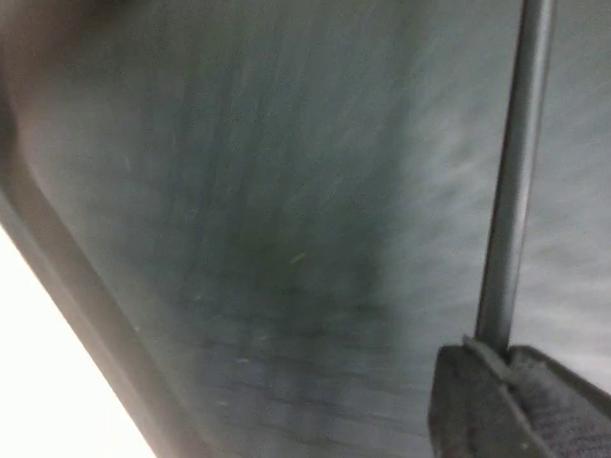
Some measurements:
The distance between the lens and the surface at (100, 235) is 168 millimeters.
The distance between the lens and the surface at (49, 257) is 168 millimeters.
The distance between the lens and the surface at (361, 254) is 167 millimeters.
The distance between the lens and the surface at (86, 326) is 170 millimeters.
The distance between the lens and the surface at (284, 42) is 160 millimeters.
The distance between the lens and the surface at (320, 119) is 161 millimeters.
